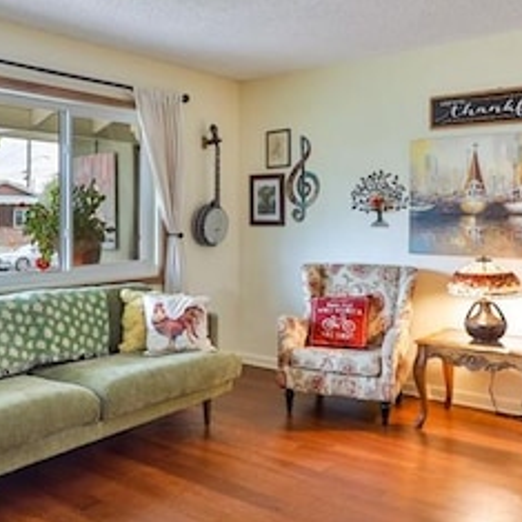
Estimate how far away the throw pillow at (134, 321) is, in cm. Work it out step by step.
Opposite edges: (133, 288), (132, 353)
Real size ≈ 40.0 cm
Size in pixels = √((133 - 132)² + (353 - 288)²) = 65 px
Focal length ≈ 620 px
Depth = focal length × real size / size in pixels = 620 × 40.0 / 65 = 381.5 cm
